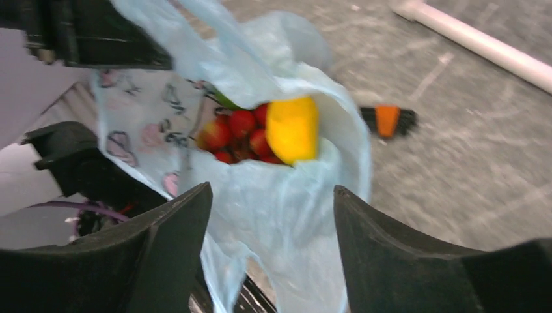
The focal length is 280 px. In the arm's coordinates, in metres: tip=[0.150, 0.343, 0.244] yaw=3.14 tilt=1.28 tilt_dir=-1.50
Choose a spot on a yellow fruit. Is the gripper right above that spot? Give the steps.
Yellow fruit: at (291, 129)
Where the gripper would land: (315, 231)
Error right in the picture: about -0.013 m
Error up in the picture: about 0.099 m
Picture right, in the arm's axes = (cos(yaw), sin(yaw)) = (cos(3.14), sin(3.14)) = (-1.000, 0.002)
Picture up, in the arm's axes = (-sin(yaw), cos(yaw)) = (-0.002, -1.000)
Move = error right * picture right + error up * picture up = -0.013 * (-1.000, 0.002) + 0.099 * (-0.002, -1.000) = (0.013, -0.099) m
New position = tip + move = (0.150, 0.343) + (0.013, -0.099) = (0.163, 0.244) m
Length of the move = sqrt(0.013^2 + (-0.099)^2) = 0.100 m
Lined up (within 0.02 m)? 0.100 >= 0.02, so no
